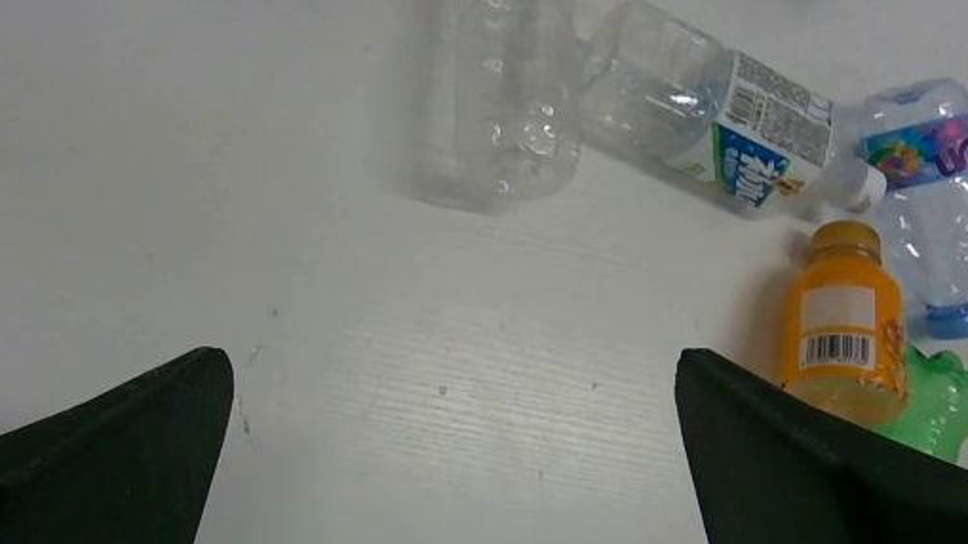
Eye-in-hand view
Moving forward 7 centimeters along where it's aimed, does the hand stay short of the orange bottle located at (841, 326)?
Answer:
yes
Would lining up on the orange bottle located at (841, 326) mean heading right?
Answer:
yes
